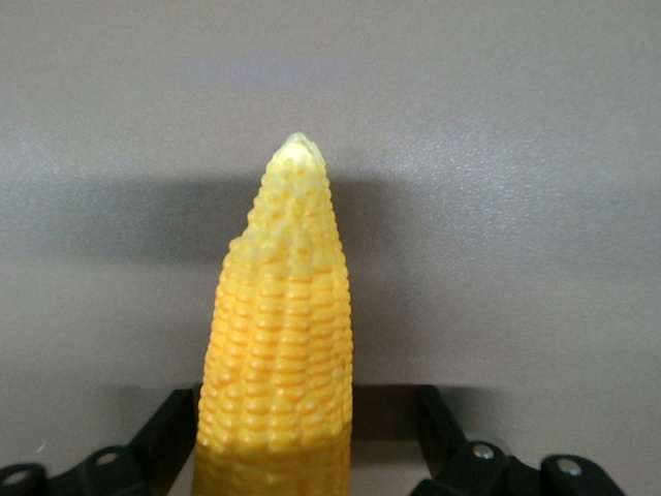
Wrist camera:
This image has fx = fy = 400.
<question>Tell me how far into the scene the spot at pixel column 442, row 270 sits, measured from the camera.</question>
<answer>0.140 metres</answer>
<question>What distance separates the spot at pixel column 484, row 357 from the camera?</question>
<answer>0.142 metres</answer>
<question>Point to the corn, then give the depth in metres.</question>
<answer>column 279, row 331, 0.107 metres</answer>
